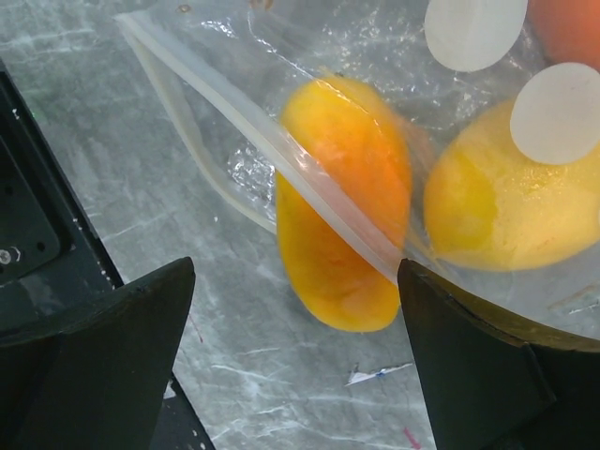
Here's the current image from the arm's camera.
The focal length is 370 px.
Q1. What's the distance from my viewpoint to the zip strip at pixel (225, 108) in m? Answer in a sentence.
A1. It's roughly 0.200 metres from the lens.

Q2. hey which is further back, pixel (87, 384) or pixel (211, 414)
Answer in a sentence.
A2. Pixel (211, 414) is deeper.

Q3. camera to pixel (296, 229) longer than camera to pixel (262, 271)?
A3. no

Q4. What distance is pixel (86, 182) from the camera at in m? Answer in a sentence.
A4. That's 0.231 metres.

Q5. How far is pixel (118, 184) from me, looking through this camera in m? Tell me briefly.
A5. Maybe 0.227 metres.

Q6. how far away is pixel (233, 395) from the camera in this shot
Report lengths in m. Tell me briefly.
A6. Roughly 0.241 metres.

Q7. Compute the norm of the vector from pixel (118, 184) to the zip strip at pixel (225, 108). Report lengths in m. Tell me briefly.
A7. About 0.086 metres apart.

